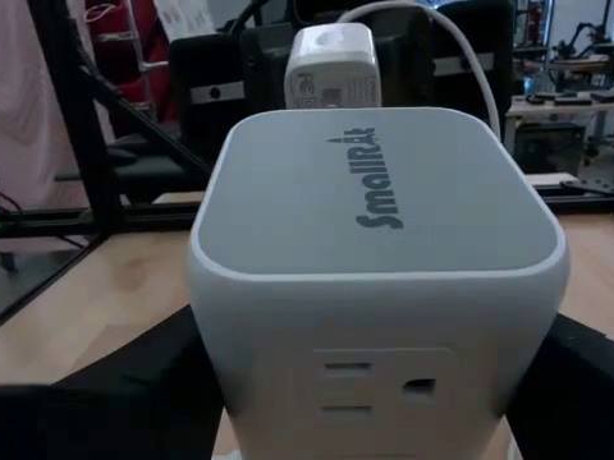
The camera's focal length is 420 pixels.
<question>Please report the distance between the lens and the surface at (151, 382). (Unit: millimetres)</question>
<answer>about 62 mm</answer>
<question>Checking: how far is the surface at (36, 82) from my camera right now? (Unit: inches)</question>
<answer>about 76.7 in</answer>
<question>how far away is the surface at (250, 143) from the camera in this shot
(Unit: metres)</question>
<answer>about 0.090 m</answer>
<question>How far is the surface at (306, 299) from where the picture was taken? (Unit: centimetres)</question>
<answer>about 6.1 cm</answer>
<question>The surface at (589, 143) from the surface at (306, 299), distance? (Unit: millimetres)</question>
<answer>about 4051 mm</answer>
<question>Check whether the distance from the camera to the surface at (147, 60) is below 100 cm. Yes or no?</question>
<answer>no</answer>
